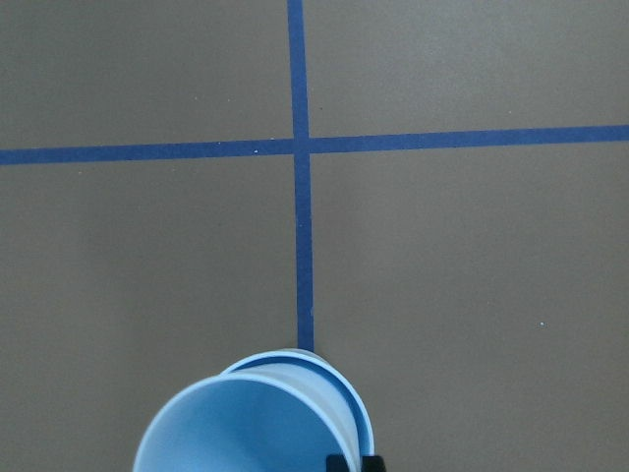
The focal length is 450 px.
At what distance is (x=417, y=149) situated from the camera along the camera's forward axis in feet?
0.921

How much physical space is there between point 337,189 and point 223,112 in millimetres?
87

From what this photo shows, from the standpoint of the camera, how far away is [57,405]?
0.275 metres

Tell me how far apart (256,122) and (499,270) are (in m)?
0.175

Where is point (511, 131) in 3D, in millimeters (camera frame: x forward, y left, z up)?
(280, -121, 64)

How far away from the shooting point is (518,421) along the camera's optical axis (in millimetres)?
264

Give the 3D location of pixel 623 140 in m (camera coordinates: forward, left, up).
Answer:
(0.276, -0.189, 0.058)

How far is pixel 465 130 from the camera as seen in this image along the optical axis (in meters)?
0.281

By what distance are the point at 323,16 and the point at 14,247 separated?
24.5cm

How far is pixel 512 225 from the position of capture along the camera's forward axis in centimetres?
27.4

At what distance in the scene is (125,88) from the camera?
291 mm

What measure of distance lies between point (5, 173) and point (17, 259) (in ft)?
0.183

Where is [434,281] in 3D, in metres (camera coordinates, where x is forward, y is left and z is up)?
(0.273, -0.072, -0.029)

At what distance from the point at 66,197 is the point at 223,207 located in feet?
0.330

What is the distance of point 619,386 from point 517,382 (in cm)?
5.9

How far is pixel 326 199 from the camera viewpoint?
0.280 meters

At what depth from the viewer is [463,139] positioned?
28.0 centimetres

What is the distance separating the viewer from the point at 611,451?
260 mm
